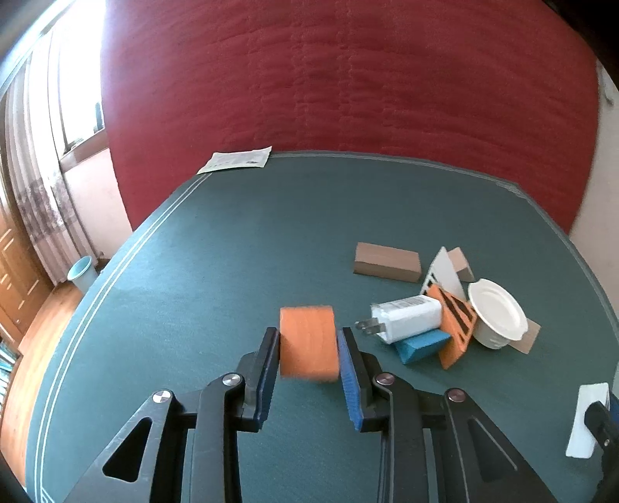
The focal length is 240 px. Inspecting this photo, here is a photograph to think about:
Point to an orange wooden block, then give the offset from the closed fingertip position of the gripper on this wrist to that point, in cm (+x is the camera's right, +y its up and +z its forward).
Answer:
(308,343), offset (-0.1, 0.0, -1.7)

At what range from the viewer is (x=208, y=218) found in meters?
0.29

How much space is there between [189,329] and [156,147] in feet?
2.04

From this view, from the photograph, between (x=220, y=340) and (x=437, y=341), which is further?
(x=220, y=340)

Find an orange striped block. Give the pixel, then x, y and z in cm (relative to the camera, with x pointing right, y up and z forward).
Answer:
[455, 325], at (9.4, -3.5, 13.3)

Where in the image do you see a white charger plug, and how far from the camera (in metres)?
(404, 317), 0.140 metres

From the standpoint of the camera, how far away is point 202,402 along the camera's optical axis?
62mm

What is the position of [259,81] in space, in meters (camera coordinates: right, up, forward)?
(-0.116, 0.428, 0.405)

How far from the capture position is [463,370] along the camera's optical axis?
13.6cm

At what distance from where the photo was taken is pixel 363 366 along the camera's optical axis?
0.09m

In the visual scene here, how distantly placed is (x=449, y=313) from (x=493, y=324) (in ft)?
0.12

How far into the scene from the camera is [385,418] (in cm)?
6.3

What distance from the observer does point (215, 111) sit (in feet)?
1.48

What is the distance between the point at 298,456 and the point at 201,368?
8.9cm

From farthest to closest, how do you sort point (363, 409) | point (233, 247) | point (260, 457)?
point (233, 247)
point (260, 457)
point (363, 409)

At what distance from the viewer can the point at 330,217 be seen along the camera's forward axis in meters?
0.28

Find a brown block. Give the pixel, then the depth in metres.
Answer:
(387,262), 0.198 metres

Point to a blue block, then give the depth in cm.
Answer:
(420,344), 13.1 cm

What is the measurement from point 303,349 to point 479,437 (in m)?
0.09

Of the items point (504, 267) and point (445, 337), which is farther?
point (504, 267)

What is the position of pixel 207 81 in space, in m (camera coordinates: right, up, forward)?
(-0.248, 0.455, 0.398)

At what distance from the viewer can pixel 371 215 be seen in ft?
0.93
